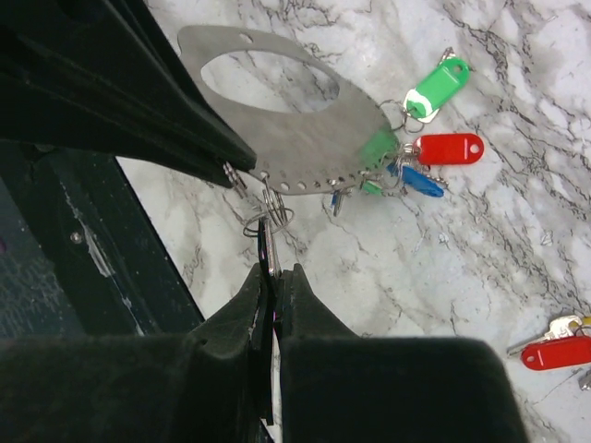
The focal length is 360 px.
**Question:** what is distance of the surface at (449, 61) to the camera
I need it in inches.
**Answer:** roughly 9.8 in

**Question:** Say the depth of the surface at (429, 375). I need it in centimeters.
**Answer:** roughly 3.0 cm

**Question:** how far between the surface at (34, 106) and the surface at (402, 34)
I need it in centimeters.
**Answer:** roughly 24.8 cm

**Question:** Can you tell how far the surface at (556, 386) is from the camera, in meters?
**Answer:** roughly 0.261 m

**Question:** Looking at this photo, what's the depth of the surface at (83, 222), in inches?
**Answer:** roughly 13.7 in

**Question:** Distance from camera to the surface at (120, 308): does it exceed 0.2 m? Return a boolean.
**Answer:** true

